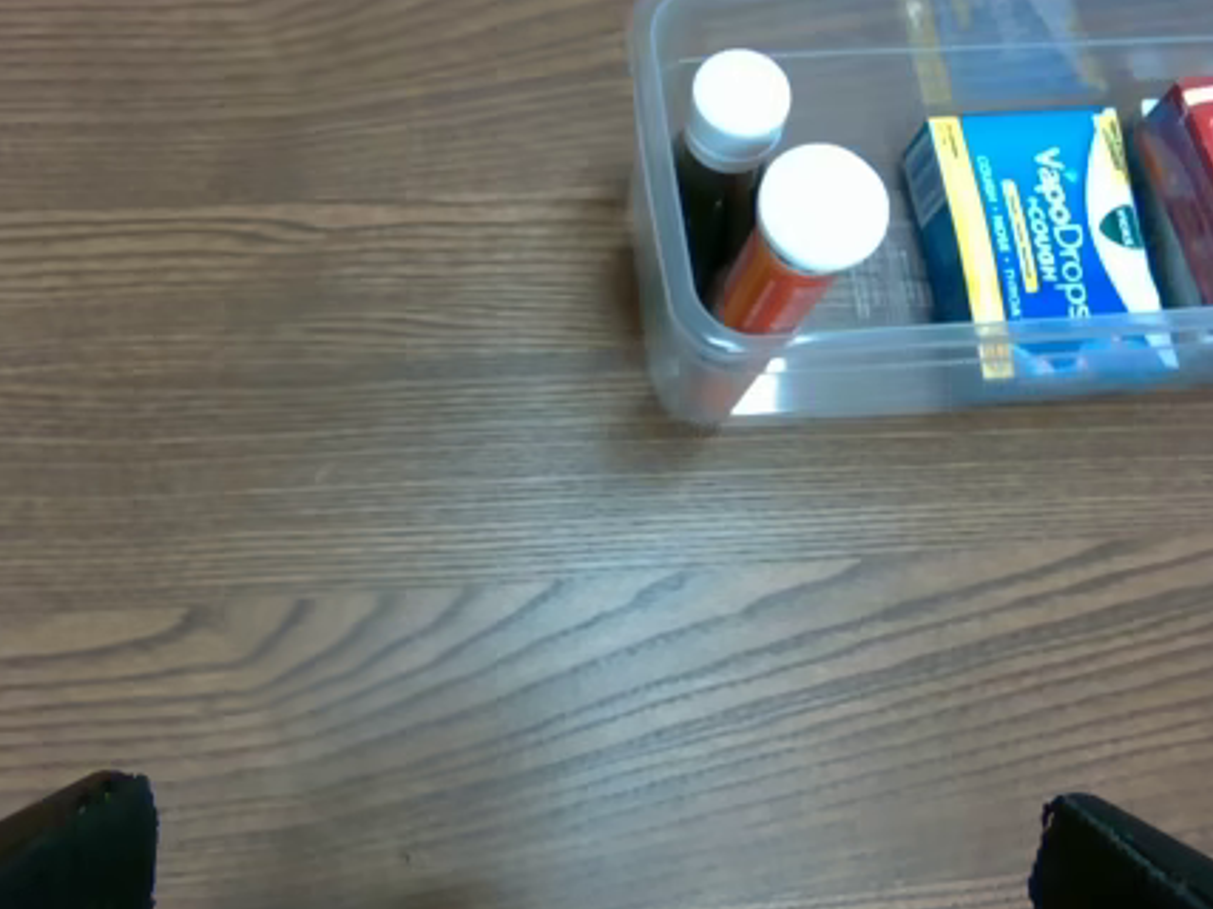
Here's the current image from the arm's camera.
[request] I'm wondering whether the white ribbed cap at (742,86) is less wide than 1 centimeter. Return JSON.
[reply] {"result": false}
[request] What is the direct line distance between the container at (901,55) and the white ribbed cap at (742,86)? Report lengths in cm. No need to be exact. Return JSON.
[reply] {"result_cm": 10}
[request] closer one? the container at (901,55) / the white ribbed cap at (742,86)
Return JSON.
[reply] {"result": "white ribbed cap"}
